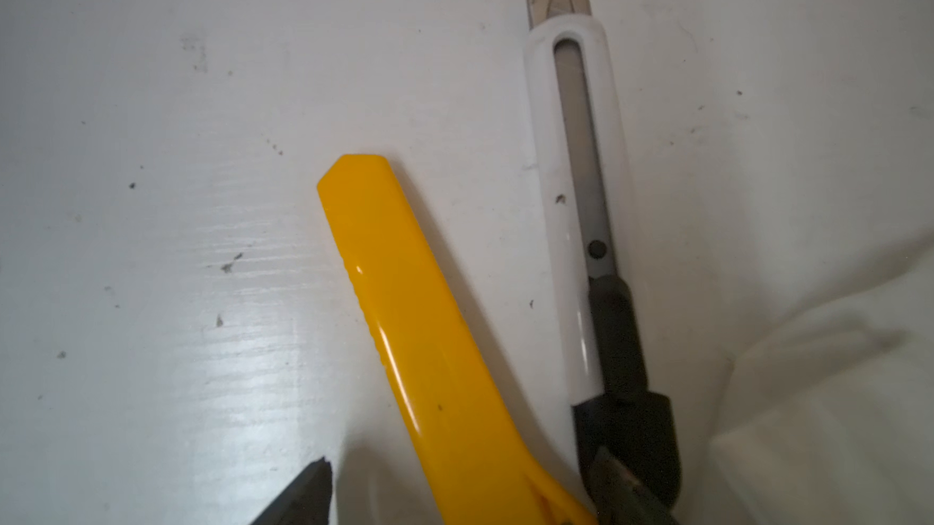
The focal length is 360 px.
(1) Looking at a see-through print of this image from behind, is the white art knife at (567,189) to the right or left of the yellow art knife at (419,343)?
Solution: left
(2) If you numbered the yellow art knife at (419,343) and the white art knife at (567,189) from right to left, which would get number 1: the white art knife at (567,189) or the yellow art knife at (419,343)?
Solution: the white art knife
